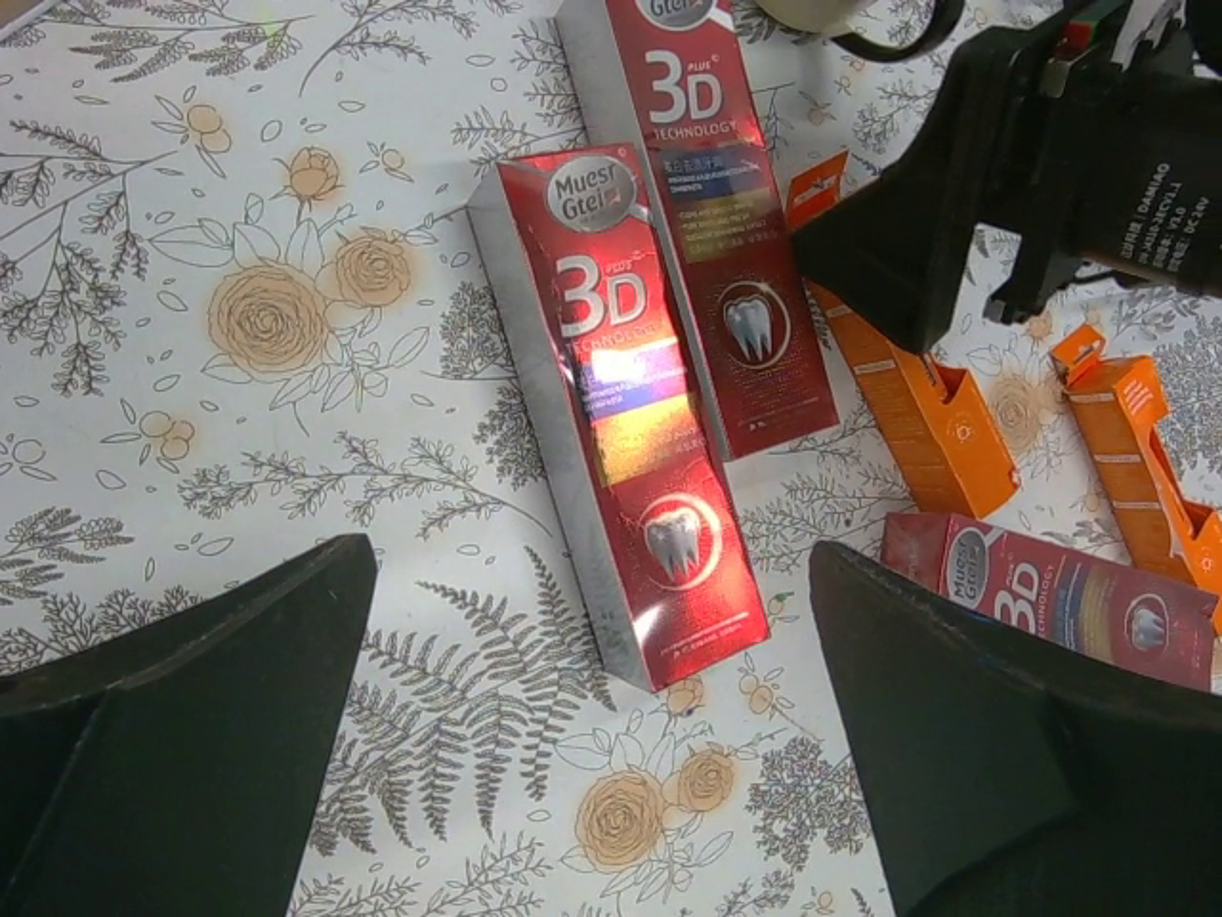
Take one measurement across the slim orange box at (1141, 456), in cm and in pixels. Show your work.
Actual size ≈ 15.3 cm
Edge pixels: (1087, 324), (1195, 585)
Size in pixels = √((1195 - 1087)² + (585 - 324)²) = 282 px
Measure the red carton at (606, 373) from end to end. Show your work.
Actual size ≈ 19.3 cm
Edge pixels: (545, 154), (690, 675)
Size in pixels = √((690 - 545)² + (675 - 154)²) = 541 px
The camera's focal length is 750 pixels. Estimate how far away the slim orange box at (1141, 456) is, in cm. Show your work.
Distance from the camera = focal length · actual size / size in pixels = 750 · 15.3 / 282 = 40.7 cm
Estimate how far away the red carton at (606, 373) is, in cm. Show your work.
Distance from the camera = focal length · actual size / size in pixels = 750 · 19.3 / 541 = 26.8 cm
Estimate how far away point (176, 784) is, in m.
0.083
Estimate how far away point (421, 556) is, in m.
0.280
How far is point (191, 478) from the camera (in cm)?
25.2
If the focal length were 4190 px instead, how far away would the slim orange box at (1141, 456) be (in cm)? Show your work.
Distance from the camera = focal length · actual size / size in pixels = 4190 · 15.3 / 282 = 227.3 cm
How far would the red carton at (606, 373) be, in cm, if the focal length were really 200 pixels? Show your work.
Distance from the camera = focal length · actual size / size in pixels = 200 · 19.3 / 541 = 7.1 cm
